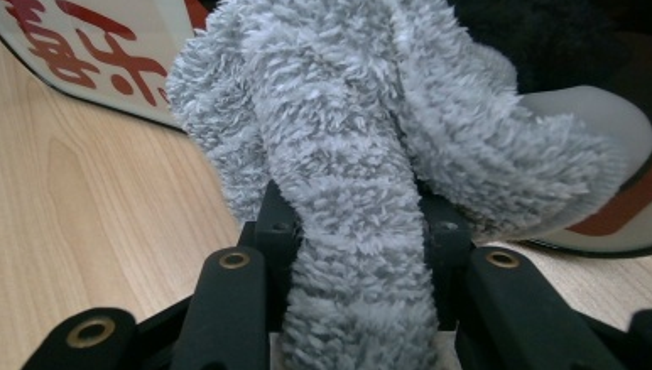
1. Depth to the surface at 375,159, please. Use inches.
Roughly 3.2 inches.
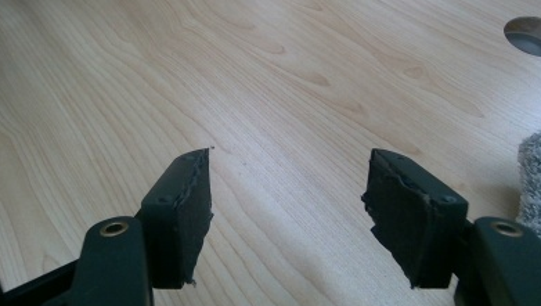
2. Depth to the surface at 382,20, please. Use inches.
Roughly 10.6 inches.
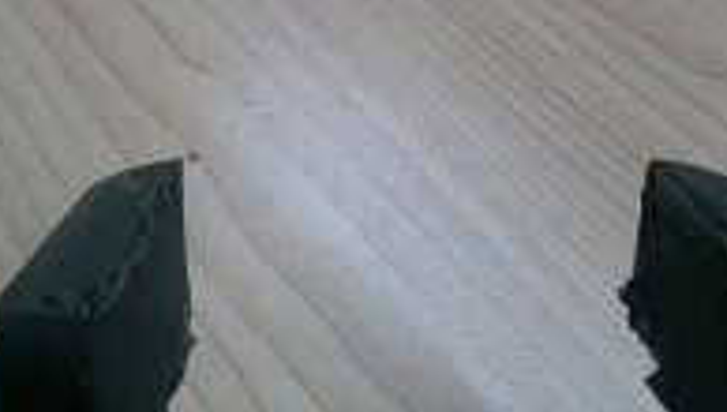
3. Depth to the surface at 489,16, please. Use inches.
Roughly 7.9 inches.
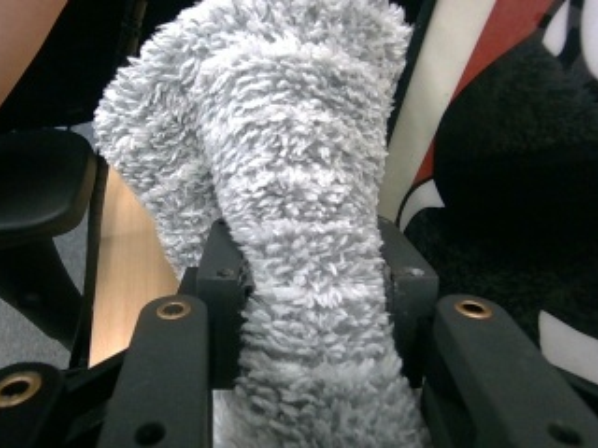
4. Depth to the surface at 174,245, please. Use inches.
Roughly 4.9 inches.
